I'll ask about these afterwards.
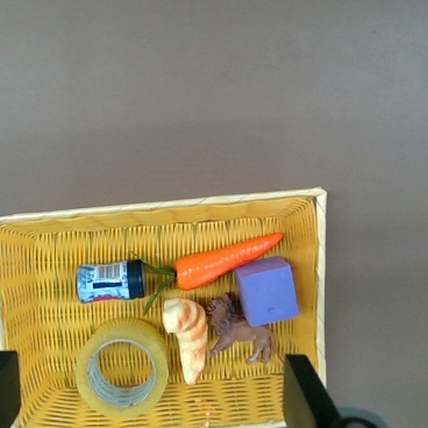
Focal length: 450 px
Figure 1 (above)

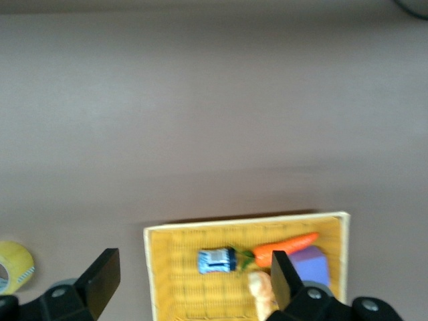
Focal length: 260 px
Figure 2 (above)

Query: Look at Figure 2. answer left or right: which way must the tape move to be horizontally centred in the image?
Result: right
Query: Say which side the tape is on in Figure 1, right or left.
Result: left
